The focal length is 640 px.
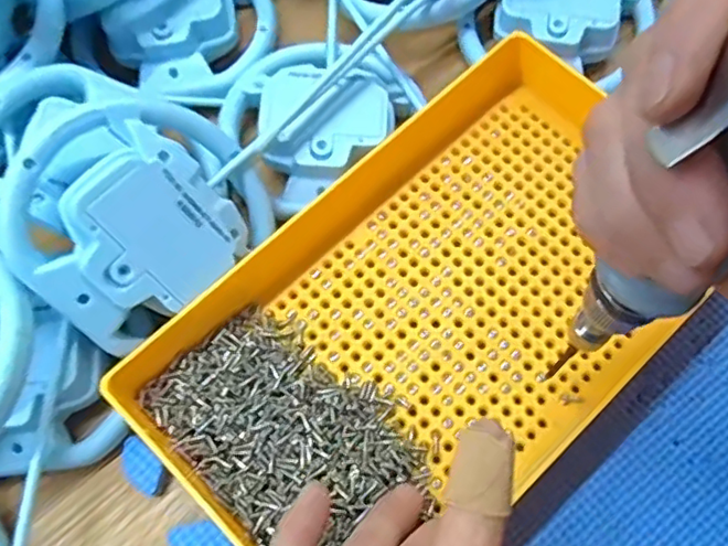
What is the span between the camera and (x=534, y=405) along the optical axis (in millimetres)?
260

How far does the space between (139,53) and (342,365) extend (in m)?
0.193

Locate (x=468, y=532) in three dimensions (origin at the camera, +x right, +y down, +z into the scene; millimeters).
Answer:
(27, 67, 158)

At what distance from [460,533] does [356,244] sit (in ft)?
0.551

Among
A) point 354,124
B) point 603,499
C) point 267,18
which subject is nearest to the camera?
point 603,499

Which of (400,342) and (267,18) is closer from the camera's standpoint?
(400,342)

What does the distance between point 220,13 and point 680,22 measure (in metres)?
0.278

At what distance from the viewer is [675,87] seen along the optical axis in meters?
0.119

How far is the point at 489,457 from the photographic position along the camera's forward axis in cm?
16.5

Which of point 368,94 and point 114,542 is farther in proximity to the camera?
point 368,94

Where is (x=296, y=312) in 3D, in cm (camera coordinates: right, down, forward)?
(-2.9, 1.9, 29.1)

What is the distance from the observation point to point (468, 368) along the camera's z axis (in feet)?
0.882

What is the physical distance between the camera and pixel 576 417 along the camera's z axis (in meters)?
0.257

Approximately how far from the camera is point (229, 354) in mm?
278

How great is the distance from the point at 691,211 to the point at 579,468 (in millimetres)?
160

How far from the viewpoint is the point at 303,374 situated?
0.274m

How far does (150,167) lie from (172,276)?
0.140 feet

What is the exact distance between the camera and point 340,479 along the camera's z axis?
239 mm

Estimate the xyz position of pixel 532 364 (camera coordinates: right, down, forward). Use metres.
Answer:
(0.073, 0.040, 0.267)

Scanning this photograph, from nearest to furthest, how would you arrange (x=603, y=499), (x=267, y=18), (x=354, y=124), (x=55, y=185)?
(x=603, y=499)
(x=55, y=185)
(x=354, y=124)
(x=267, y=18)

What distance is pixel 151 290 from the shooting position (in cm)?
26.7

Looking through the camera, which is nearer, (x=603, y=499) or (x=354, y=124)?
(x=603, y=499)

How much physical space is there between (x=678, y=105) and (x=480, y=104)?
8.09 inches
